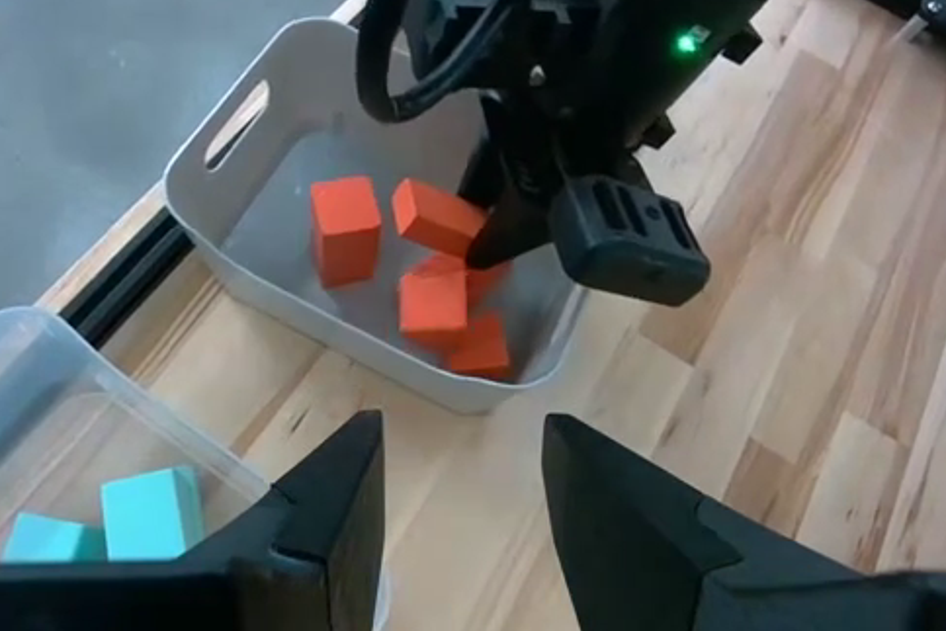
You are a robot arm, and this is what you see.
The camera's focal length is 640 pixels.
If this photo were rotated 180 degrees, would the light blue block near (153,508) end up to the left or right of the red block near (344,202)?
(A) right (B) left
A
A sideways reach starts at the red block near (344,202) and ends at the light blue block near (153,508). Which image direction is that, left or right?
(A) left (B) right
A
